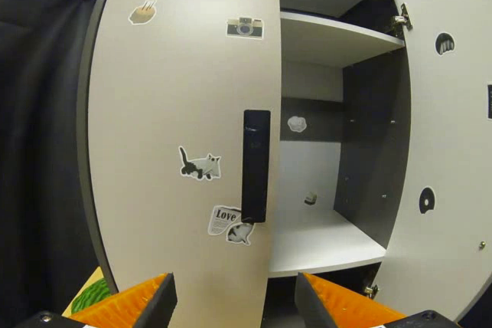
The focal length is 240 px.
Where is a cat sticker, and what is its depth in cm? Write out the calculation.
Location: (201, 168)
Opposite edges: (181, 161), (219, 169)
Size in pixels = √((219 - 181)² + (169 - 161)²) = 39 px
True size ≈ 5.0 cm
Depth = focal length × true size / size in pixels = 240 × 5.0 / 39 = 30.8 cm
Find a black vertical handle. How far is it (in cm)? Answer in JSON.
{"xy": [255, 116], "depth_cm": 25.5}
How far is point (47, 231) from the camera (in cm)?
69.8
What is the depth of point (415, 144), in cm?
33.9
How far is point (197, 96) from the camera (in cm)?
28.3
